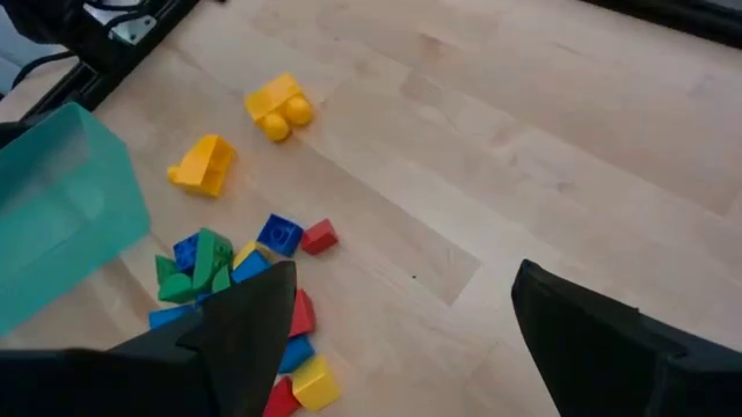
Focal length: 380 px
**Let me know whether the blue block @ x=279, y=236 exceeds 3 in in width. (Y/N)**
N

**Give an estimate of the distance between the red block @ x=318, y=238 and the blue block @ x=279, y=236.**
It comes to 4.3 cm.

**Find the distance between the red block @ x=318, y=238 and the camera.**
35.8 cm from the camera.

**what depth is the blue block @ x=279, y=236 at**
That's 37.3 cm.

